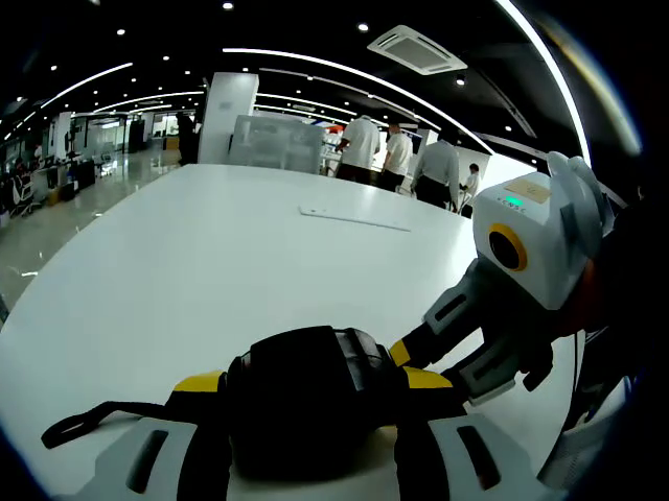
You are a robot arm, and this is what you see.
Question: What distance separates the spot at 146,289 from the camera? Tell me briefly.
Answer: I'd estimate 17.5 cm.

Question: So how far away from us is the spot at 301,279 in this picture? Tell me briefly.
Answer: The spot at 301,279 sits about 26.0 cm away.

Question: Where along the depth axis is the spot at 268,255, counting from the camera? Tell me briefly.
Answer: Approximately 28.8 cm.

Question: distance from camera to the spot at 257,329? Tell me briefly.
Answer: 18.2 cm or so.

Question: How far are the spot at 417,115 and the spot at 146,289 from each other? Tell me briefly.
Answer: Approximately 601.5 cm.

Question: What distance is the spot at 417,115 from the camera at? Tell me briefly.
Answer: Estimated at 423.6 cm.

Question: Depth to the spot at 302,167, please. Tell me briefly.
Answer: Around 104.9 cm.

